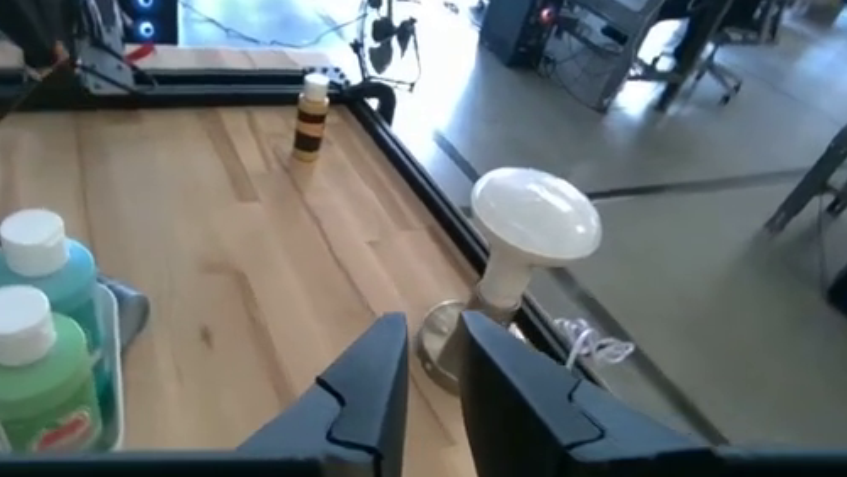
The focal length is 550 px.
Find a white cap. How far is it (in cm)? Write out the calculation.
Location: (12, 318)
Edges: (5, 288), (23, 364)
Span in pixels = √((23 - 5)² + (364 - 288)²) = 78 px
True span ≈ 3.3 cm
Distance = focal length × true span / span in pixels = 550 × 3.3 / 78 = 23.3 cm
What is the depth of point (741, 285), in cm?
221.9
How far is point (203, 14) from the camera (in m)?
3.15
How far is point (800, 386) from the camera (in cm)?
183.8
